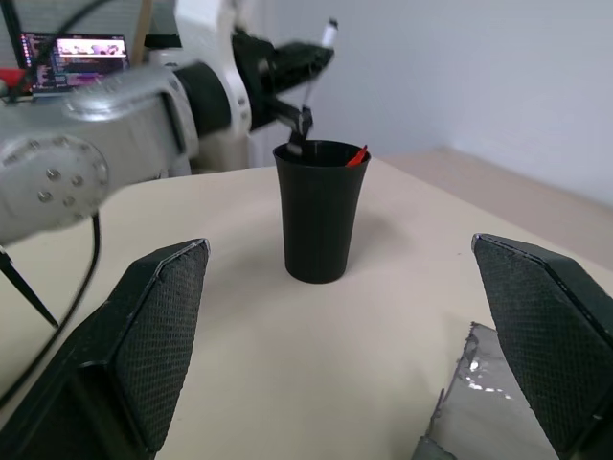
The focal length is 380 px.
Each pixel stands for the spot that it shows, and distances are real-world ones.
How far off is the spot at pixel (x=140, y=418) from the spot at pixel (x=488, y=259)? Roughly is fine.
85 mm.

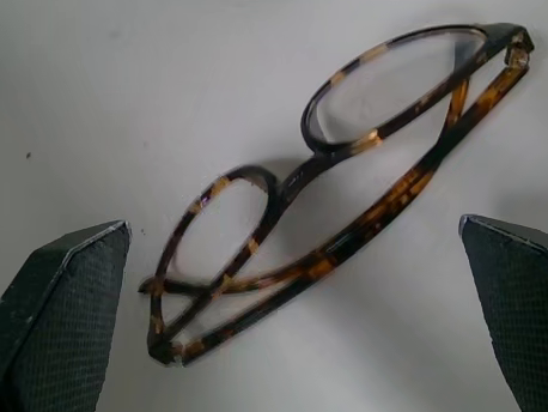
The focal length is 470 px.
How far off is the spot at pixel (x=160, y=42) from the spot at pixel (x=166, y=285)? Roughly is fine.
95 mm.

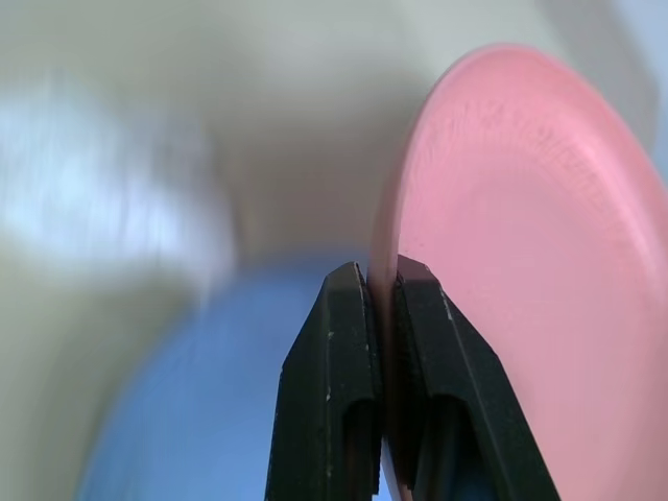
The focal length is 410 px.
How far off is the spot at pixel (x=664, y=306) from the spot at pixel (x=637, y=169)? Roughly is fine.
70 mm.

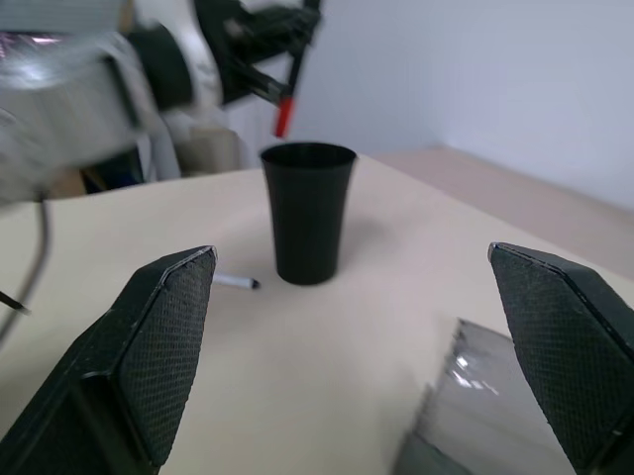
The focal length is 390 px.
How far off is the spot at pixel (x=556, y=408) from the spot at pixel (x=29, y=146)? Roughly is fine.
216 mm.

